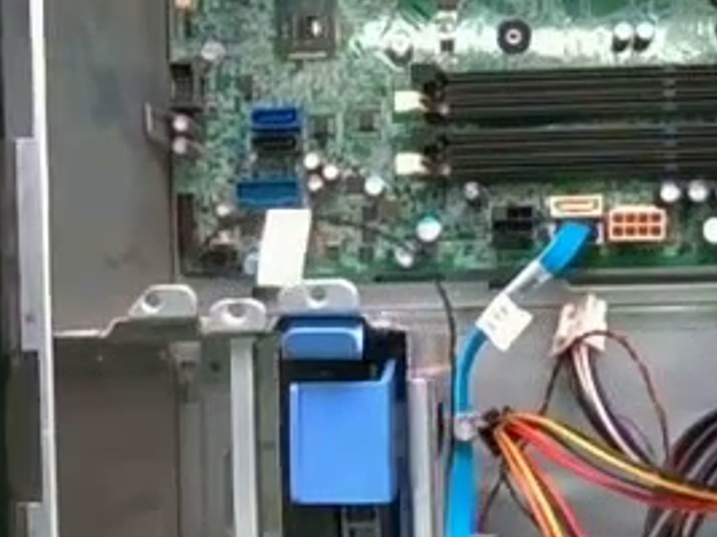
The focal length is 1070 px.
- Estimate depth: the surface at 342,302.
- approximately 23 centimetres
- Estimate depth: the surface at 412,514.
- approximately 24 centimetres
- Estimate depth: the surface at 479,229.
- approximately 37 centimetres
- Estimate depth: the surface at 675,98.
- approximately 35 centimetres
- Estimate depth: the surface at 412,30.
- approximately 38 centimetres
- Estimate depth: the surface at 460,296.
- approximately 37 centimetres
